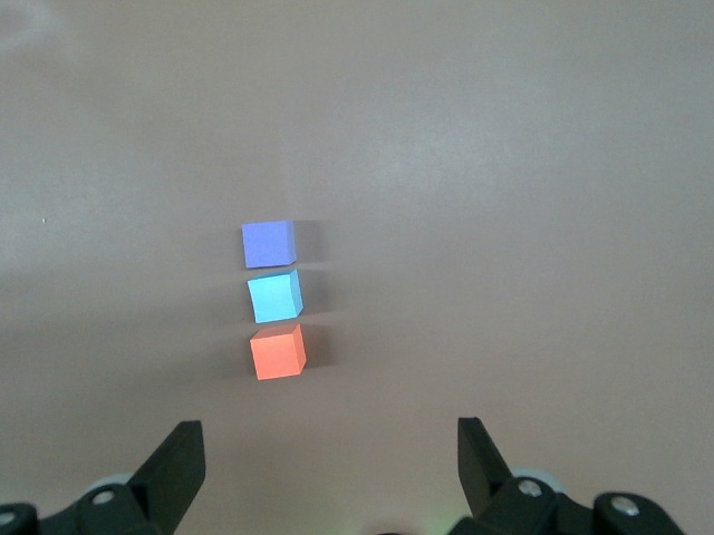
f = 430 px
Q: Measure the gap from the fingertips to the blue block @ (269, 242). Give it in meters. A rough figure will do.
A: 0.45 m in a straight line.
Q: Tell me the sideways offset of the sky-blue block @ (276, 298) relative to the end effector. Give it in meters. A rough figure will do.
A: Close to 0.10 m to the left.
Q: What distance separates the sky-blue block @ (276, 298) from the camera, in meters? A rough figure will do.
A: I'd estimate 0.60 m.
